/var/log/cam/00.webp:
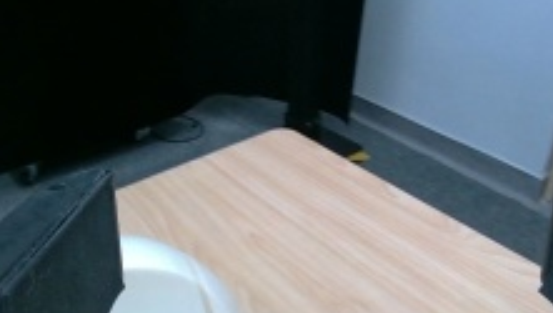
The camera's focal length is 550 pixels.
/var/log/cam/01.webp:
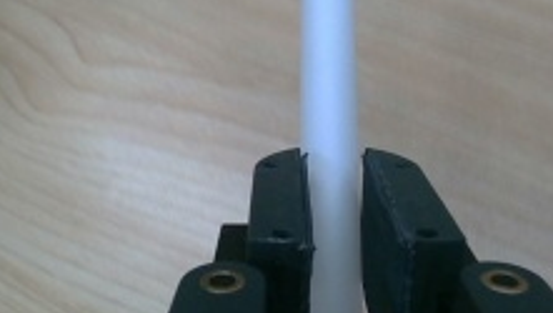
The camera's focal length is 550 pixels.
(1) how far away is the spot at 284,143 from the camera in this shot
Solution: about 0.17 m
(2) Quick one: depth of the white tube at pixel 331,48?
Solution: about 0.10 m
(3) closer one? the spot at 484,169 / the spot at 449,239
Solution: the spot at 449,239
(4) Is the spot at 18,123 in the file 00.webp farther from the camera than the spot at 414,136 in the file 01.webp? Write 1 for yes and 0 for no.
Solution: 1
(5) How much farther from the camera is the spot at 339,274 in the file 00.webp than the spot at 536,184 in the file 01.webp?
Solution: 0.36 m
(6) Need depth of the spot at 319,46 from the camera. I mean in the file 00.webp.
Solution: about 1.64 m
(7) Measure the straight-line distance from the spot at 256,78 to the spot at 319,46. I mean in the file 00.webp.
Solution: about 0.30 m
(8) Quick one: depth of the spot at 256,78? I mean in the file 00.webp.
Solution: about 1.86 m
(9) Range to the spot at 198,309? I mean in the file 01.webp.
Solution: about 0.06 m
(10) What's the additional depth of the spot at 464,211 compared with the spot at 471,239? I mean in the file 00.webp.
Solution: about 1.03 m
